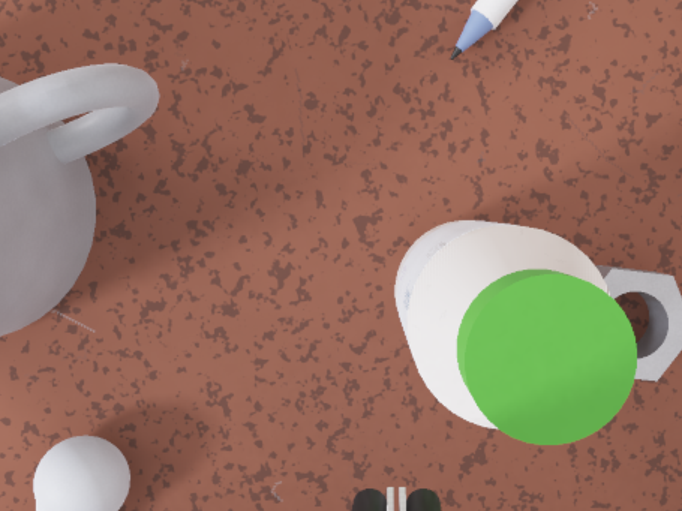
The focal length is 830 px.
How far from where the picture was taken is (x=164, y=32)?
0.260 m

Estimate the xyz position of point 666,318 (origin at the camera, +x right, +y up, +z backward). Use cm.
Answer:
(9.8, -1.9, -24.5)

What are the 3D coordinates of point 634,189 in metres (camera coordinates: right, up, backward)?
(0.092, 0.021, -0.259)

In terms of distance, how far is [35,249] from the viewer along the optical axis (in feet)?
0.717

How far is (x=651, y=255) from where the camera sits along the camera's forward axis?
260 millimetres

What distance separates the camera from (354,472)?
266 millimetres

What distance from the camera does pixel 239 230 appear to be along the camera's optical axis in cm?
26.3

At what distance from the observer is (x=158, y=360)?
0.872 ft

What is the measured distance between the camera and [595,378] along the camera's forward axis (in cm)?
14.1

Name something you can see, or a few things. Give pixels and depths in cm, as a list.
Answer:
- bottle [516,331]: 14.1 cm
- bulb [72,501]: 24.1 cm
- nut [661,316]: 24.9 cm
- mug [0,192]: 19.6 cm

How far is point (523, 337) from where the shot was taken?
141 mm

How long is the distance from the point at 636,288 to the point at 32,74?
0.635 ft
